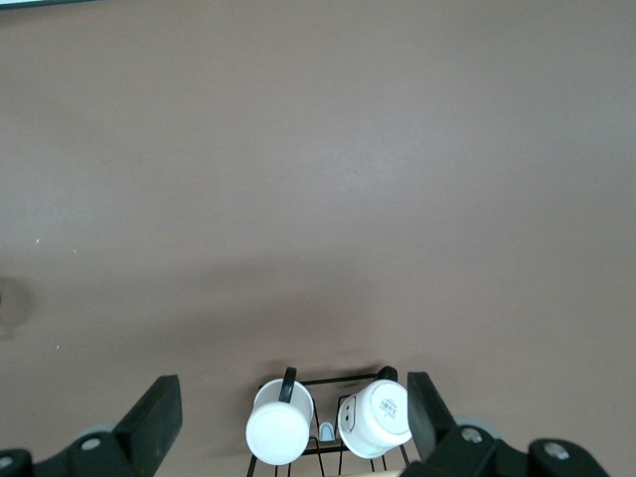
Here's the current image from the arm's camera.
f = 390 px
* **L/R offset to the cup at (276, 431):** Left: 46 millimeters
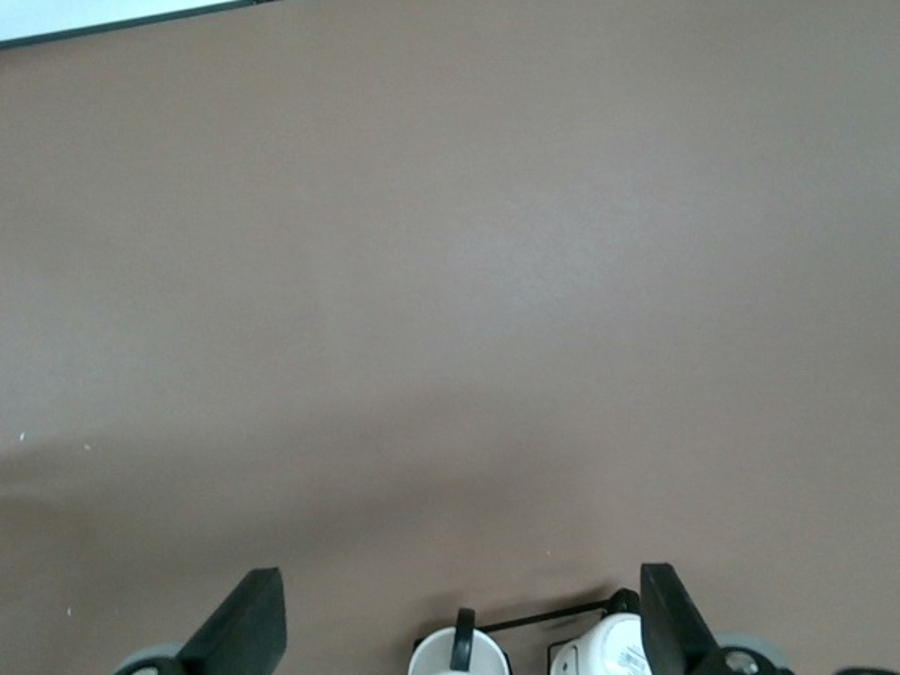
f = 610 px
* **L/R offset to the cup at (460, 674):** Left: 23 millimeters
